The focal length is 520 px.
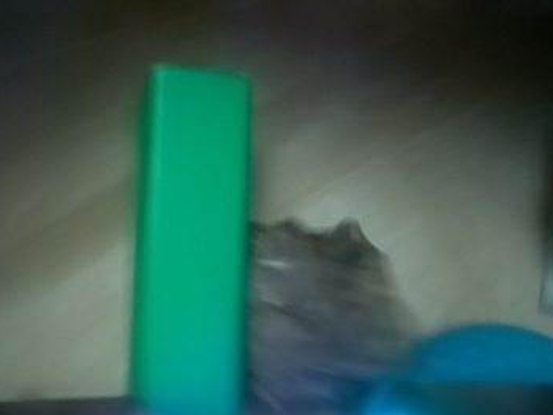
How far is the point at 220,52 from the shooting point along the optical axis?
10.4 cm

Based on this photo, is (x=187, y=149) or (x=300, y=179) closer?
(x=187, y=149)

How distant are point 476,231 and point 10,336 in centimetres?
9.8

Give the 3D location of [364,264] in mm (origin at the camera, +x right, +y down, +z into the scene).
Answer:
(18, 11, 106)

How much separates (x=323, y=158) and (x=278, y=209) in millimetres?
14

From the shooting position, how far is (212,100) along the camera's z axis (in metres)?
0.089

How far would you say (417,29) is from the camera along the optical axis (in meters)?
0.114

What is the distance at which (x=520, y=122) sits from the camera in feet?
0.376

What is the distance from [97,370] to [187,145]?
0.162 ft

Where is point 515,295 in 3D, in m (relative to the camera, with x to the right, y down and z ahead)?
(0.049, 0.018, 0.107)

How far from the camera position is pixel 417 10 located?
0.113m

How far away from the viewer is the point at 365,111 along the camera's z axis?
0.371 feet

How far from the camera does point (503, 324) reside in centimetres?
10.4

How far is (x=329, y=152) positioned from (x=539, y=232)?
0.154 feet

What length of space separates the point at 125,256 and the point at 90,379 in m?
0.026

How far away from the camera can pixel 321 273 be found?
0.336 feet

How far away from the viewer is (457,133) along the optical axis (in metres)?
0.114

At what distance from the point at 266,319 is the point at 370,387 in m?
0.023

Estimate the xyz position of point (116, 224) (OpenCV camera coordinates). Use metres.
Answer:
(-0.032, 0.003, 0.103)
